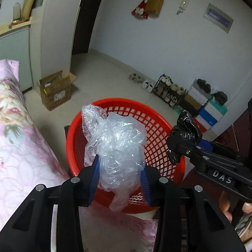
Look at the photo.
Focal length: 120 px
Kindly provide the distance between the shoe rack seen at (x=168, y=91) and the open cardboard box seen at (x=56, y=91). 134.1 centimeters
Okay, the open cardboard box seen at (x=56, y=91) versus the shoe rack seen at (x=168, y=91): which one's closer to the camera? the open cardboard box
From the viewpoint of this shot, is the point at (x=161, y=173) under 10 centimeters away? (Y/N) N
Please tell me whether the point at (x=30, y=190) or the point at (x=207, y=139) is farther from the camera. the point at (x=207, y=139)
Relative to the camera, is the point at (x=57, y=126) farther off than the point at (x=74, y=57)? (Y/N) N
